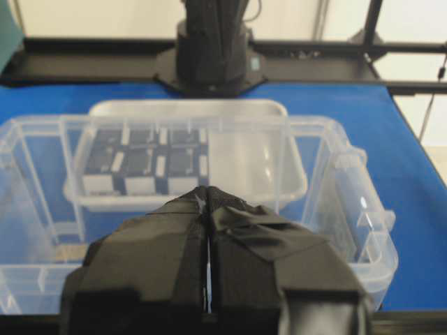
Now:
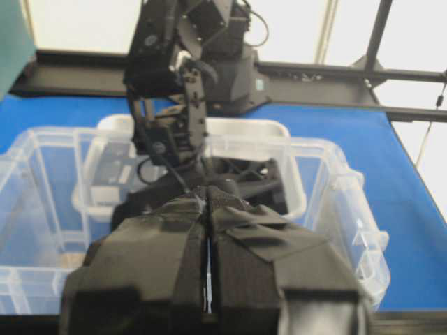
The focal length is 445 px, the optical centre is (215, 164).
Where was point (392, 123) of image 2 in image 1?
[394, 97]
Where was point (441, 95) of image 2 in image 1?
[443, 67]
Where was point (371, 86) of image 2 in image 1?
[370, 60]
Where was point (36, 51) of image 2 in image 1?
[24, 39]
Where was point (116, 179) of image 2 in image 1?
[109, 166]
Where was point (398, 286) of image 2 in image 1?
[405, 265]
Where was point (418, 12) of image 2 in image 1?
out of view
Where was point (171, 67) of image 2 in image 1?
moved
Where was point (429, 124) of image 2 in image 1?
[432, 97]
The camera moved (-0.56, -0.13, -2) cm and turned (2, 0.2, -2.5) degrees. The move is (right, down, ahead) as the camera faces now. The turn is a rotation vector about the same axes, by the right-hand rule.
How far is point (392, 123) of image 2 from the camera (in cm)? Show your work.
In image 1: (394, 97)
Lens distortion: small
Corrected for the turn = (394, 97) rotated by (-2, -0.2, 2.5) degrees = (394, 121)
Parallax in x = 394 - 392 = 2 px, too small to triangulate
Estimated depth ≈ 83.5 cm
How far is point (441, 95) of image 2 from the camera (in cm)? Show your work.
In image 1: (443, 67)
Lens distortion: small
Corrected for the turn = (443, 67) rotated by (-2, -0.2, 2.5) degrees = (443, 93)
Parallax in x = 443 - 441 = 2 px, too small to triangulate
Estimated depth ≈ 91.4 cm
